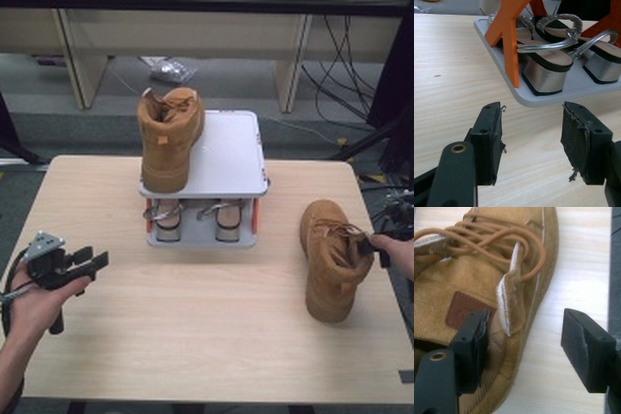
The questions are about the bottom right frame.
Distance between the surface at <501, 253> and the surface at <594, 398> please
18.5 centimetres
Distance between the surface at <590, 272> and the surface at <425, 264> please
18.3 centimetres
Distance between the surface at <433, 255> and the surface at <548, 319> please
14.3 centimetres
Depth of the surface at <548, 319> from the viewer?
22.6 centimetres
